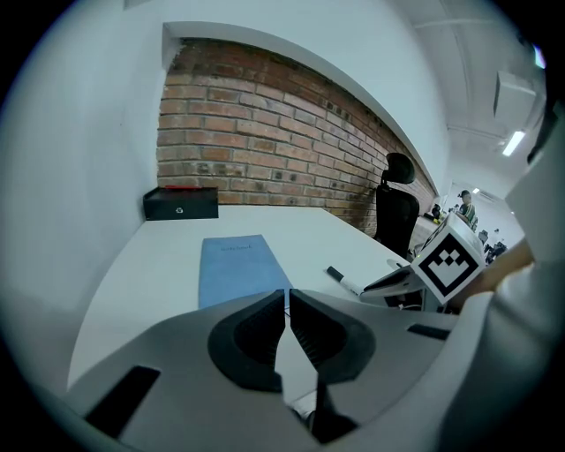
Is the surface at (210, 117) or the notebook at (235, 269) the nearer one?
That would be the notebook at (235, 269).
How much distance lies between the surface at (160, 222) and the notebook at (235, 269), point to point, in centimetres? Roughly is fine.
31 centimetres
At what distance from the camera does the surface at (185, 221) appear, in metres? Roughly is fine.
It's 0.36 metres away.
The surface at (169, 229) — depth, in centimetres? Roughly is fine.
Somewhere near 31 centimetres.
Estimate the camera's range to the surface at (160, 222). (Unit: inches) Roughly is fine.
Close to 13 inches.
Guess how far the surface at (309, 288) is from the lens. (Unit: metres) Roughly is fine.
Roughly 0.24 metres.
